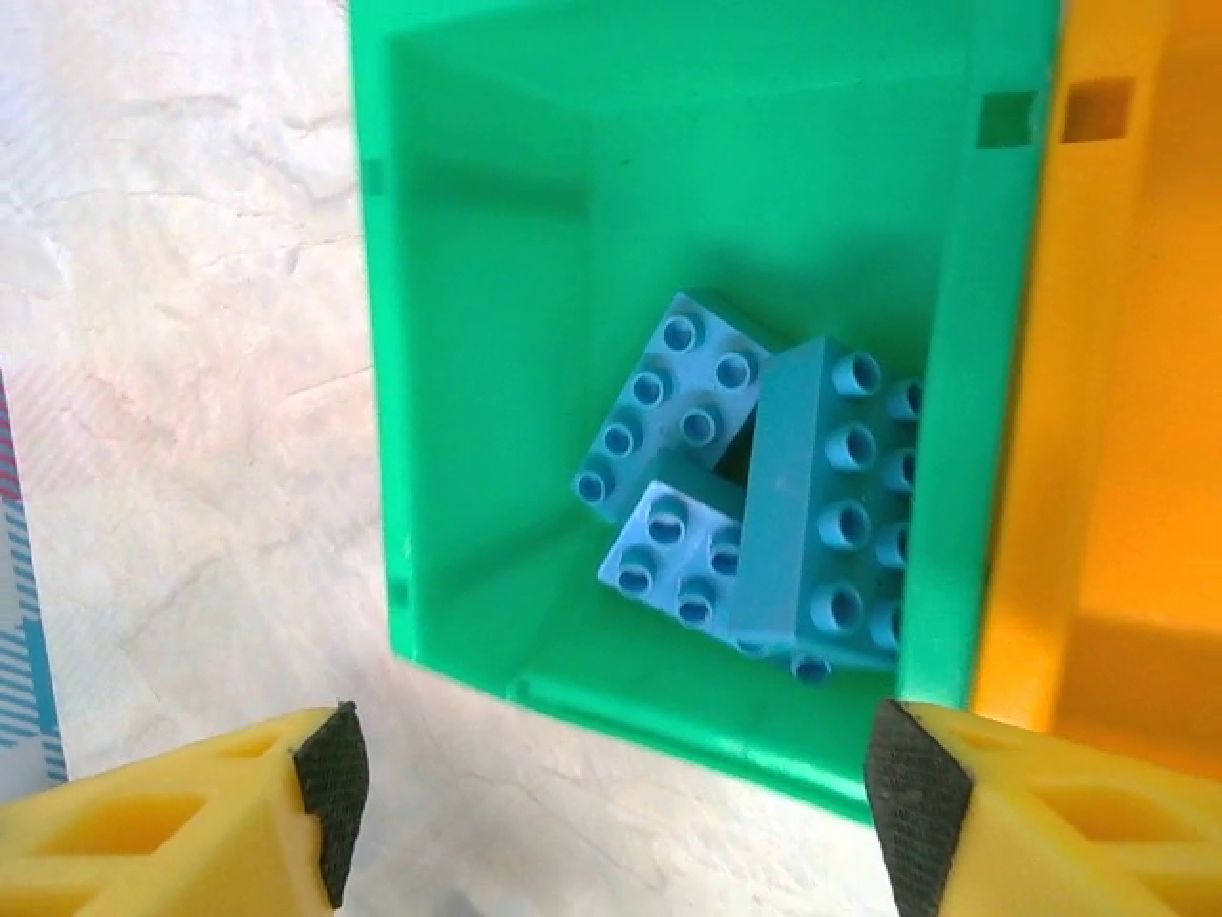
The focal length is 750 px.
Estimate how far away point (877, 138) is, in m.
0.17
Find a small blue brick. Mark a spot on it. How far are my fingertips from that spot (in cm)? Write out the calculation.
Where the fingertips would meet: at (614, 744), depth ~ 9.3 cm
Small blue brick: at (690, 396), depth ~ 18.4 cm
Forward = object depth - fingertip depth = 18.4 - 9.3 = 9.1 cm
Right of the fingertips ~ 2.0 cm
Down from the fingertips ~ -5.1 cm
Distance = sqrt(forward**2 + right**2 + down**2) = sqrt(9.1**2 + 2.0**2 + (-5.1)**2) = 10.6 cm
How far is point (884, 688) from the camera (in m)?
0.18
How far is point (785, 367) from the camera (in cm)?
16.0
